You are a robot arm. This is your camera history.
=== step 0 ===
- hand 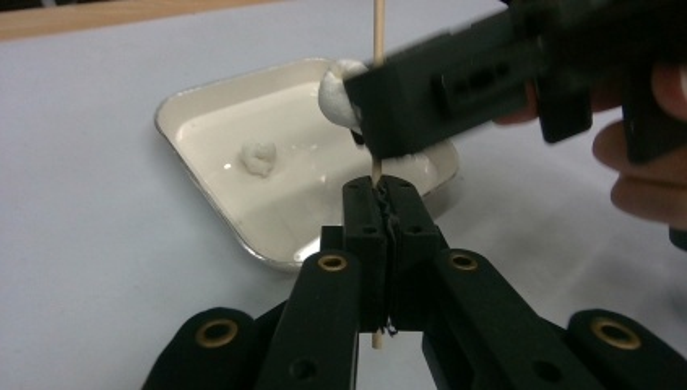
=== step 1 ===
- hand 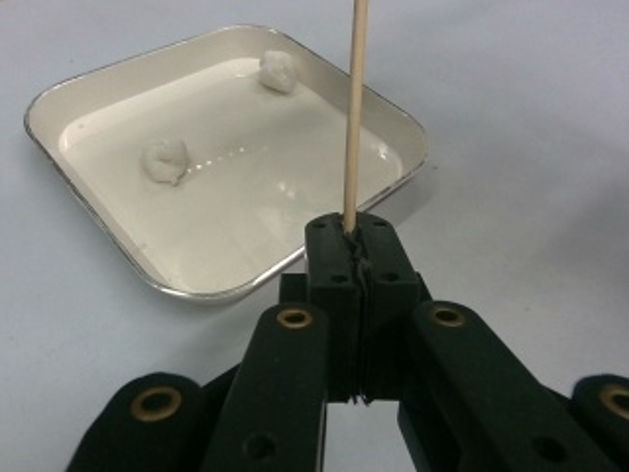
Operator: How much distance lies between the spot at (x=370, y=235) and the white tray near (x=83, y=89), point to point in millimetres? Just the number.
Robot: 191
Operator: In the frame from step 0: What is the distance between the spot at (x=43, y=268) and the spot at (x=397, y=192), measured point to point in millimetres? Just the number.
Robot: 168
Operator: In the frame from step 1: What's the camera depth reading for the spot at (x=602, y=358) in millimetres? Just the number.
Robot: 169
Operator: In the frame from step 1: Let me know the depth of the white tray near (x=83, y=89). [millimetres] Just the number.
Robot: 214
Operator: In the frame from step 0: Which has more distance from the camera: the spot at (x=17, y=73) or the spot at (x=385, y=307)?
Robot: spot at (x=17, y=73)
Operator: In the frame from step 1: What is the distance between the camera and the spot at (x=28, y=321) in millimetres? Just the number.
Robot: 153
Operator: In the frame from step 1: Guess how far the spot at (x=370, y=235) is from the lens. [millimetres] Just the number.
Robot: 97
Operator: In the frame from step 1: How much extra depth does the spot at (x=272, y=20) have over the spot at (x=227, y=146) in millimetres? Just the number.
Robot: 85
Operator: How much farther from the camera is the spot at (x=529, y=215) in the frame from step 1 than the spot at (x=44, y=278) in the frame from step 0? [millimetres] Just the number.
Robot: 55
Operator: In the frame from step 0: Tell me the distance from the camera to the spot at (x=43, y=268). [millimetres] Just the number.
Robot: 160
